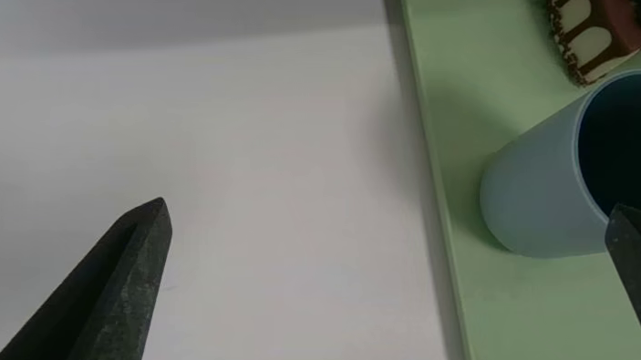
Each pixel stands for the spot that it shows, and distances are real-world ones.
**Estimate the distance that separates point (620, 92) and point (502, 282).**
The distance is about 0.120 m.

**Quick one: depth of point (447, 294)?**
Looks like 0.314 m.

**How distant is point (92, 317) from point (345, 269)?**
approx 0.228 m

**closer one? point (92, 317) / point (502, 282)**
Looks like point (92, 317).

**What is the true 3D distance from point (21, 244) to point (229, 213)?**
Just about 0.101 m.

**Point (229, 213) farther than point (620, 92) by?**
My estimate is 0.060 m.

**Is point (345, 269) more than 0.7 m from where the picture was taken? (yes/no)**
No

